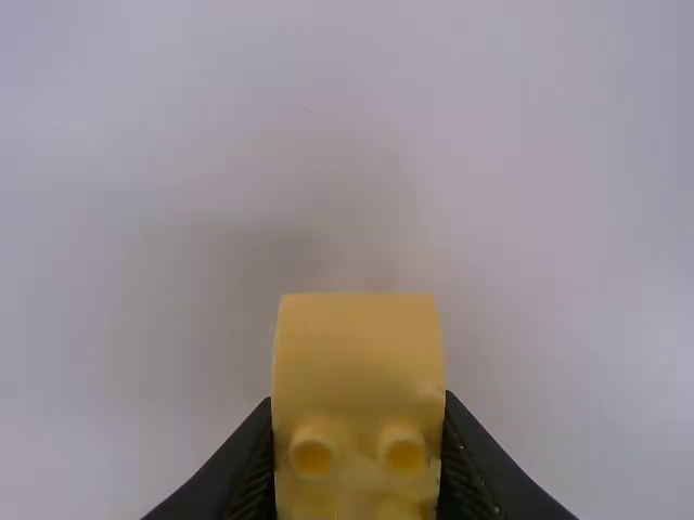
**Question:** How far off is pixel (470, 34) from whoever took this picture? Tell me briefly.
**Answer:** 11.0 centimeters, roughly.

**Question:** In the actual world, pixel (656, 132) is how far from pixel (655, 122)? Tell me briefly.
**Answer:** Just about 0.3 centimeters.

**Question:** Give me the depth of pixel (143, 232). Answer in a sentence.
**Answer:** It's 11.9 centimeters away.

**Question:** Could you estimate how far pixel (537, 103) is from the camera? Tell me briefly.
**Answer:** Roughly 11.3 centimeters from the viewpoint.

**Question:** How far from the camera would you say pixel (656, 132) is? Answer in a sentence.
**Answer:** Pixel (656, 132) sits about 11.4 centimeters away.

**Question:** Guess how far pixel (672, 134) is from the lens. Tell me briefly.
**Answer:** Depth: 11.4 centimeters.

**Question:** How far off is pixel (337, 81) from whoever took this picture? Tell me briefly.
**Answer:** Approximately 11.2 centimeters.

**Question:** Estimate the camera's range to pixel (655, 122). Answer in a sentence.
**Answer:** It's 11.3 centimeters away.

